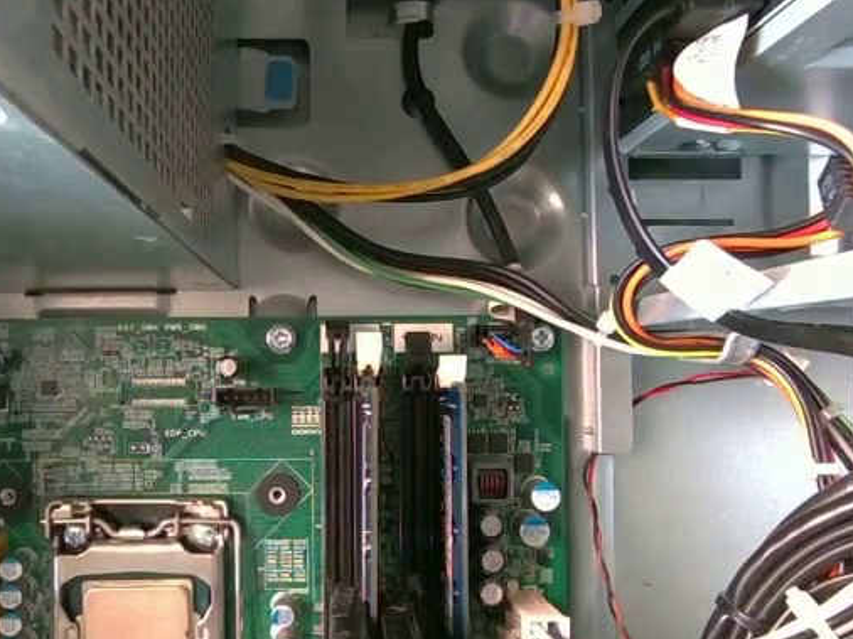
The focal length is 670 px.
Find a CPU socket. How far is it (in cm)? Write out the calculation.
Position in the image: (147, 582)
Opposite edges: (55, 614), (240, 605)
Size in the image = sqrt((240 - 55)**2 + (614 - 605)**2) = 185 px
Real size ~ 5.0 cm
Depth = focal length * real size / size in the image = 670 * 5.0 / 185 = 18.1 cm
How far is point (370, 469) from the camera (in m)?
0.161
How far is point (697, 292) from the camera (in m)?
0.125
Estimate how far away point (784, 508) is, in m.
0.202
